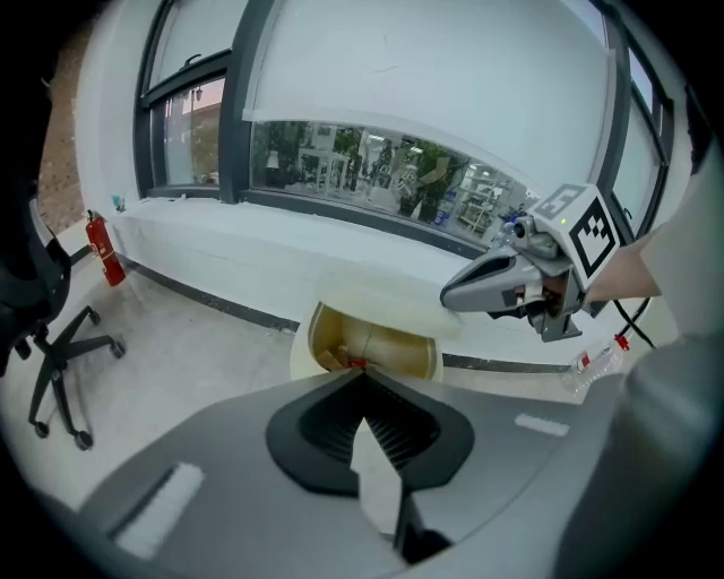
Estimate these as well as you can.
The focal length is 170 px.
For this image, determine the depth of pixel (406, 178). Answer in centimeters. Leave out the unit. 62.5
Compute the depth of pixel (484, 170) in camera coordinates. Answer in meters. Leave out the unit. 0.532
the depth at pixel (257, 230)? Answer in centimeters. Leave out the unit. 45.6
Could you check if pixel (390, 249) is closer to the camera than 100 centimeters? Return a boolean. true
